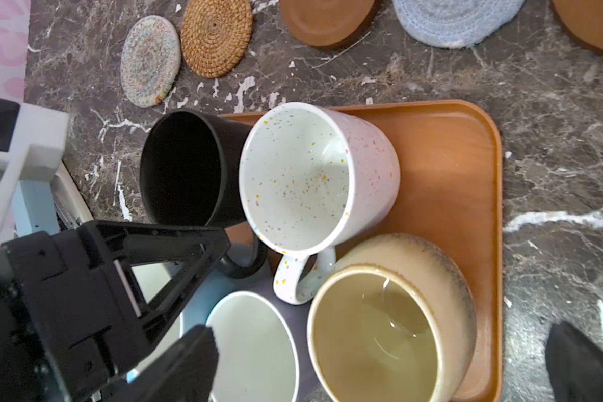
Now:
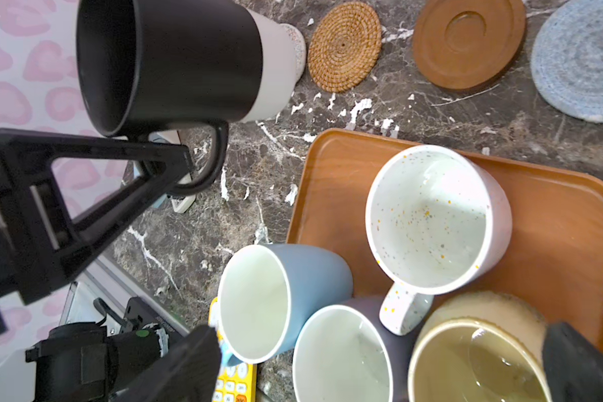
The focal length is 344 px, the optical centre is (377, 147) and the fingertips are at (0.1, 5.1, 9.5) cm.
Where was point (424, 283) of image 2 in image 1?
[309, 245]
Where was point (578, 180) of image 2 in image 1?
[451, 107]
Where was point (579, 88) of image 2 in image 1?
[439, 17]
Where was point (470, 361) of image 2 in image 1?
[385, 308]
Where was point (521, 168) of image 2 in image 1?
[400, 110]
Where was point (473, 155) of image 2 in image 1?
[353, 108]
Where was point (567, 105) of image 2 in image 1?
[431, 37]
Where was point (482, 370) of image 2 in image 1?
[399, 313]
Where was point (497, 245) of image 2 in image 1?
[380, 189]
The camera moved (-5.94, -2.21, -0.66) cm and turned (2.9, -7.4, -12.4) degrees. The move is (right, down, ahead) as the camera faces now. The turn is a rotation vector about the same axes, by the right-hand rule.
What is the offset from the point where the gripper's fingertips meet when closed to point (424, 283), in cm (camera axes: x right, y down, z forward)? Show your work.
In image 1: (309, 245)
Lens distortion: small
Corrected for the turn = (309, 245) rotated by (-2.9, 7.4, 12.4) degrees = (332, 250)
Disparity in x = 332 - 424 = -92 px
Pixels from centre = 332 - 377 = -45 px
Depth = (focal length * move right - pixels from centre * move ahead) / disparity = (344 * (-5.94) - (-45) * (-0.66)) / (-92) = (-2043.36 - 29.7) / (-92) = -2073.06 / (-92) = 22.5 cm
Right of the camera: about 3.1 cm
Down from the camera: about 8.3 cm
Offset = (right, down, depth) - fingertips = (3.1, 8.3, 22.5) - (0.1, 5.1, 9.5) = (3.0, 3.2, 13.0) cm
Would the fingertips close on that exact spot? no
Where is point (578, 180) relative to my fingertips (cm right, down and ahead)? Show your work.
In image 1: (451, 107)
Lens distortion: small
Corrected for the turn = (451, 107) rotated by (-2.9, 7.4, 12.4) degrees = (504, 146)
Disparity in x = 504 - 578 = -74 px
Pixels from centre = 504 - 377 = 127 px
Depth = (focal length * move right - pixels from centre * move ahead) / disparity = (344 * (-5.94) - 127 * (-0.66)) / (-74) = (-2043.36 - (-83.82)) / (-74) = -1959.54 / (-74) = 26.5 cm
Right of the camera: about 15.5 cm
Down from the camera: about 2.3 cm
Offset = (right, down, depth) - fingertips = (15.5, 2.3, 26.5) - (0.1, 5.1, 9.5) = (15.4, -2.8, 17.0) cm
Would the fingertips close on that exact spot? no
